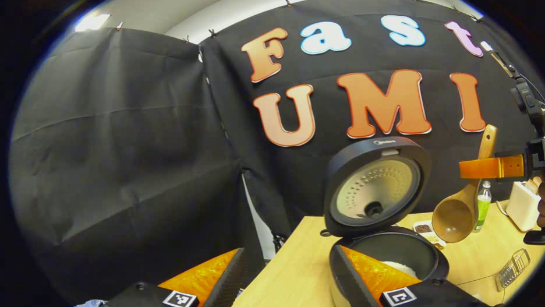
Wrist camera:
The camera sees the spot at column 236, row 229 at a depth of 96.8 centimeters.
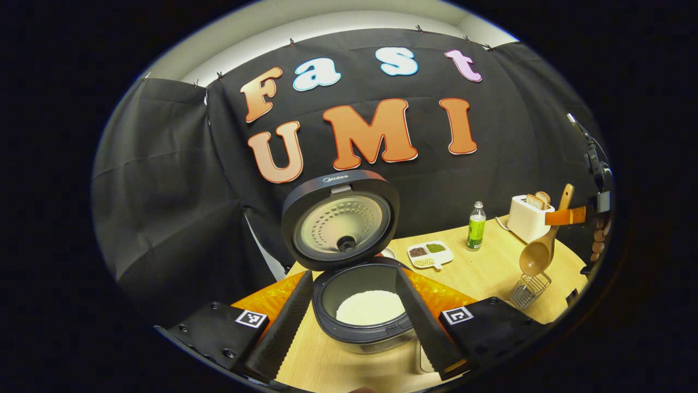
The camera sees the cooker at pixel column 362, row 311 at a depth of 33.2 centimeters.
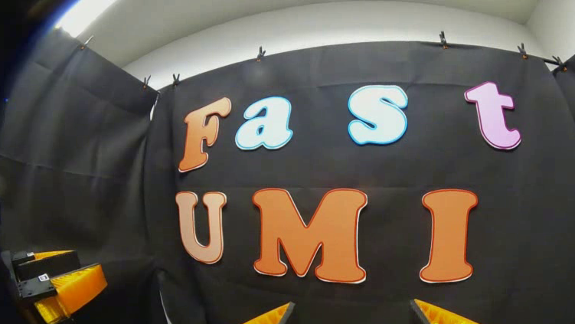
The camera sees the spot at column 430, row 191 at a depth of 57.7 centimeters.
